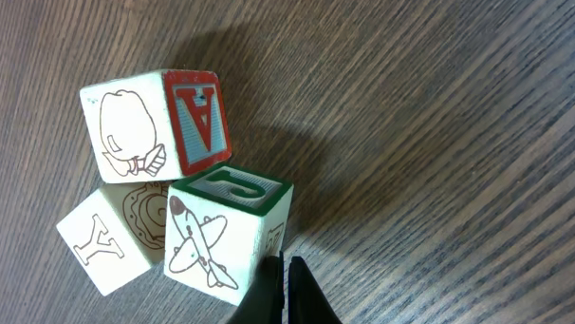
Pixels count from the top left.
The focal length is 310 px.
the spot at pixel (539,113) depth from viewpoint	8 cm
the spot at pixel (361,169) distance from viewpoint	10 cm
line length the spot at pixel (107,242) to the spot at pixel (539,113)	13 cm
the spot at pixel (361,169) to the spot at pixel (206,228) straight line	5 cm
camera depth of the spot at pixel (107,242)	10 cm
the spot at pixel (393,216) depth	10 cm
